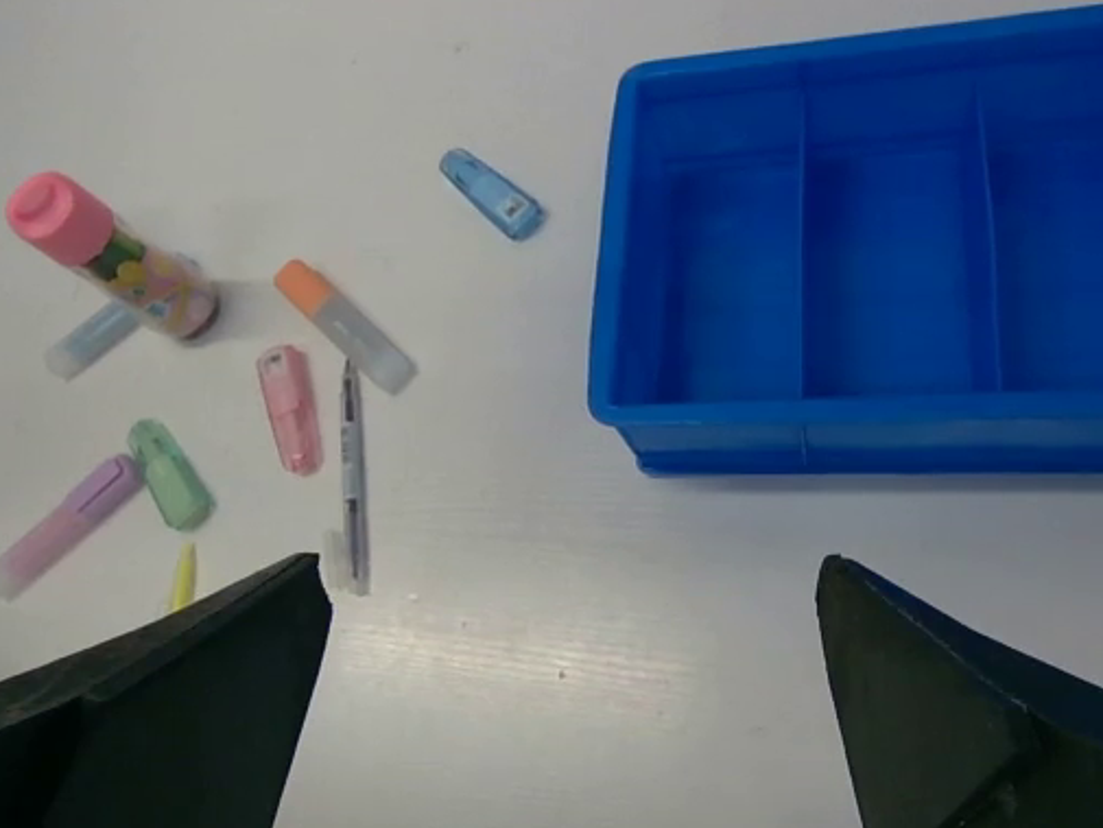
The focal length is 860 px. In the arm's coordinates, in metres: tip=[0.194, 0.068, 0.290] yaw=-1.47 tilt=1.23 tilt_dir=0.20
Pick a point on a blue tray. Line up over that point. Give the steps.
Blue tray: at (973, 245)
Where the gripper would land: (754, 704)
Error right in the image ≈ 0.123 m
Error up in the image ≈ 0.217 m
Image right, in the arm's axes = (cos(yaw), sin(yaw)) = (cos(-1.47), sin(-1.47)) = (0.101, -0.995)
Image up, in the arm's axes = (-sin(yaw), cos(yaw)) = (0.995, 0.101)
Move = error right * image right + error up * image up = 0.123 * (0.101, -0.995) + 0.217 * (0.995, 0.101) = (0.228, -0.100) m
Target = tip + move = (0.194, 0.068) + (0.228, -0.100) = (0.422, -0.032) m
Length of the move = sqrt(0.228^2 + (-0.100)^2) = 0.249 m
Lined up to begin with (within 0.02 m)? 0.249 >= 0.02, so no
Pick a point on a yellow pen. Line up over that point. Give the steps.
Yellow pen: at (182, 577)
Where the gripper would land: (754, 704)
Error right in the image ≈ -0.329 m
Error up in the image ≈ 0.076 m
Image right, in the arm's axes = (cos(yaw), sin(yaw)) = (cos(-1.47), sin(-1.47)) = (0.101, -0.995)
Image up, in the arm's axes = (-sin(yaw), cos(yaw)) = (0.995, 0.101)
Move = error right * image right + error up * image up = -0.329 * (0.101, -0.995) + 0.076 * (0.995, 0.101) = (0.042, 0.335) m
Target = tip + move = (0.194, 0.068) + (0.042, 0.335) = (0.236, 0.403) m
Length of the move = sqrt(0.042^2 + 0.335^2) = 0.338 m
Lined up to begin with (within 0.02 m)? 0.338 >= 0.02, so no
